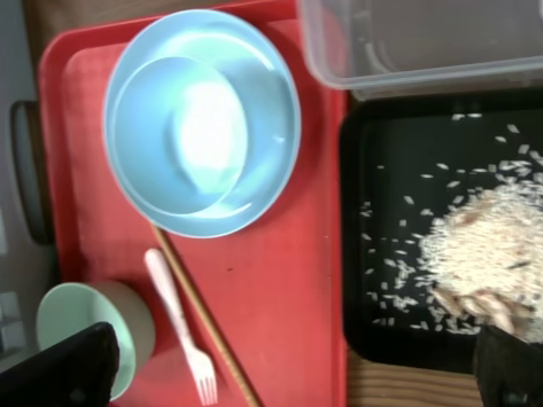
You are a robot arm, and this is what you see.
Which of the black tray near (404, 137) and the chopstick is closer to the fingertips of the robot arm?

the black tray

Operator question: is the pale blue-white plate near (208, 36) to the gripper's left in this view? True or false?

true

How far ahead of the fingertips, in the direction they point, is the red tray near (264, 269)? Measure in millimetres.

203 millimeters

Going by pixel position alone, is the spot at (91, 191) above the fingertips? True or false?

true

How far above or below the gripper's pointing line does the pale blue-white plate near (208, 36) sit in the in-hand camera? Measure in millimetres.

up by 72 millimeters

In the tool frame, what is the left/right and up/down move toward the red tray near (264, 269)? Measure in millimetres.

left by 28 millimeters, down by 117 millimeters

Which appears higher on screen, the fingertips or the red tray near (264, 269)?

the red tray near (264, 269)

